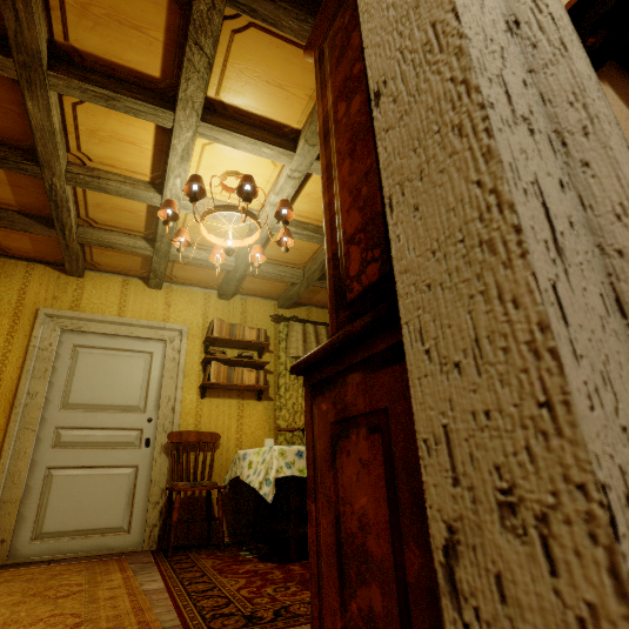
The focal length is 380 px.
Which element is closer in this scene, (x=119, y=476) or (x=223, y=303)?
(x=119, y=476)

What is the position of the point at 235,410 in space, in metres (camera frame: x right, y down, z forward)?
(-0.95, 1.15, 4.45)

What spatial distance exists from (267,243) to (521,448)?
3.79 metres

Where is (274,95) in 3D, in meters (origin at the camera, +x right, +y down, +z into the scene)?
(-0.26, -1.42, 2.47)

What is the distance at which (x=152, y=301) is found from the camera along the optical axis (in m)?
4.50

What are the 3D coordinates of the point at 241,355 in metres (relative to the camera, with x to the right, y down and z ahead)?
(-0.88, 0.50, 4.48)

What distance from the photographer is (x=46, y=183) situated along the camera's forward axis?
2.90 m

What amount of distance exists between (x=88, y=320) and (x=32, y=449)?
1375 millimetres

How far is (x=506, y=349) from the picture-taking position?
430 mm

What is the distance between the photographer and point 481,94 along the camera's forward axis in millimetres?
522

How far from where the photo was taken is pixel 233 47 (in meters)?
2.18

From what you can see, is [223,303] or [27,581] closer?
[27,581]

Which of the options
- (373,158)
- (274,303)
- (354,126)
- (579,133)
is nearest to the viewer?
(579,133)

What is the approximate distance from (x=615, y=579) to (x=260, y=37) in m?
2.61

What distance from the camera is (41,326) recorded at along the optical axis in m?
3.85

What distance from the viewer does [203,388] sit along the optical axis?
14.0 ft

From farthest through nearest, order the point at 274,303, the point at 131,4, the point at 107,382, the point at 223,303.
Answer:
the point at 274,303 > the point at 223,303 > the point at 107,382 > the point at 131,4

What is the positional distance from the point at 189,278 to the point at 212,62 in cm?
283

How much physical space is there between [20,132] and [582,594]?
358 centimetres

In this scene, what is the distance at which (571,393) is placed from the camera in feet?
1.19

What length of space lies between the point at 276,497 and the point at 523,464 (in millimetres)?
4247

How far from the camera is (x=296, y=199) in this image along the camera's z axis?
3.39m

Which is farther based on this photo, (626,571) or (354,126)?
(354,126)
